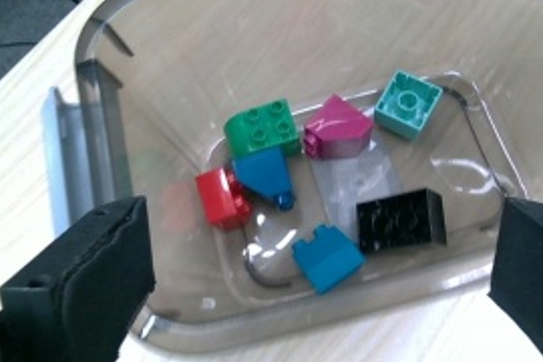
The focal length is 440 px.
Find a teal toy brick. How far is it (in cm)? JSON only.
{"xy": [411, 95], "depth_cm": 27.6}
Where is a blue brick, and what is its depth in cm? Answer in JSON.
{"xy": [328, 258], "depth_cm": 24.6}
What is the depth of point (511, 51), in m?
0.307
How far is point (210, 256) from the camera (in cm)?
26.7
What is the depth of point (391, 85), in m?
0.277
